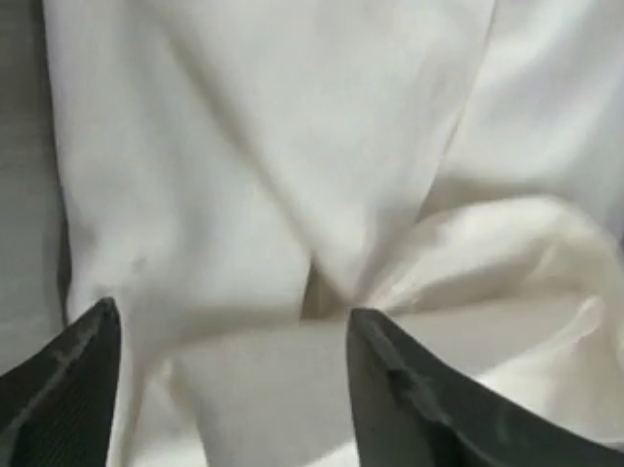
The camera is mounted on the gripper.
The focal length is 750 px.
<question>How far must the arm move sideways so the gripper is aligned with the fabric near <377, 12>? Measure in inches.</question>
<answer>right: 1.4</answer>
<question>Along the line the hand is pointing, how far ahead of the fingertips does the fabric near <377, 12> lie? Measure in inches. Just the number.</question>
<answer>3.1</answer>
